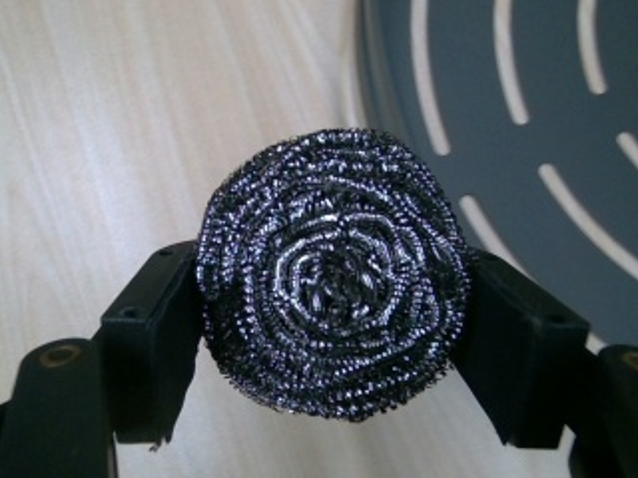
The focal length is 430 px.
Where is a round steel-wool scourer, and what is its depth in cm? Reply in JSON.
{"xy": [333, 253], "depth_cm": 6.8}
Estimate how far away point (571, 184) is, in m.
0.195
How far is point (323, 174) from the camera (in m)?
0.072
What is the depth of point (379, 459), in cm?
18.5
